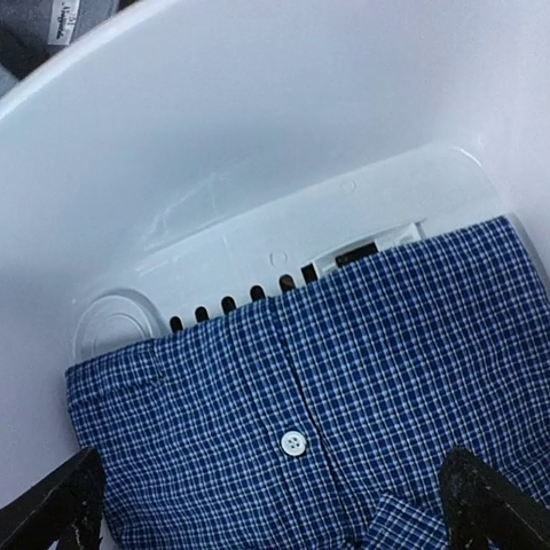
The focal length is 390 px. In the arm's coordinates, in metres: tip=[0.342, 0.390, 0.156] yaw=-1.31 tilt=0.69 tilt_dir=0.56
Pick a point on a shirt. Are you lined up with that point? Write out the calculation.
Shirt: pixel (425, 350)
Where the gripper would land, going straight down: (319, 420)
Gap right in the picture: about 0.052 m
Gap up in the picture: about 0.032 m
Picture right, in the arm's axes = (cos(yaw), sin(yaw)) = (cos(-1.31), sin(-1.31)) = (0.258, -0.966)
Picture up, in the arm's axes = (-sin(yaw), cos(yaw)) = (0.966, 0.258)
Move = gap right * picture right + gap up * picture up = 0.052 * (0.258, -0.966) + 0.032 * (0.966, 0.258) = (0.044, -0.042) m
New position = tip + move = (0.342, 0.390) + (0.044, -0.042) = (0.386, 0.348) m
Length of the move = sqrt(0.044^2 + (-0.042)^2) = 0.061 m
Lined up (within 0.02 m)? 0.061 >= 0.02, so no
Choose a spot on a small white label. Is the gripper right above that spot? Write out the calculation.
Small white label: pixel (64, 17)
Where the gripper would land, going straight down: (319, 420)
Gap right in the picture: about -0.138 m
Gap up in the picture: about 0.231 m
Picture right, in the arm's axes = (cos(yaw), sin(yaw)) = (cos(-1.31), sin(-1.31)) = (0.258, -0.966)
Picture up, in the arm's axes = (-sin(yaw), cos(yaw)) = (0.966, 0.258)
Move = gap right * picture right + gap up * picture up = -0.138 * (0.258, -0.966) + 0.231 * (0.966, 0.258) = (0.188, 0.193) m
New position = tip + move = (0.342, 0.390) + (0.188, 0.193) = (0.530, 0.583) m
Length of the move = sqrt(0.188^2 + 0.193^2) = 0.269 m
Lined up (within 0.02 m)? 0.269 >= 0.02, so no
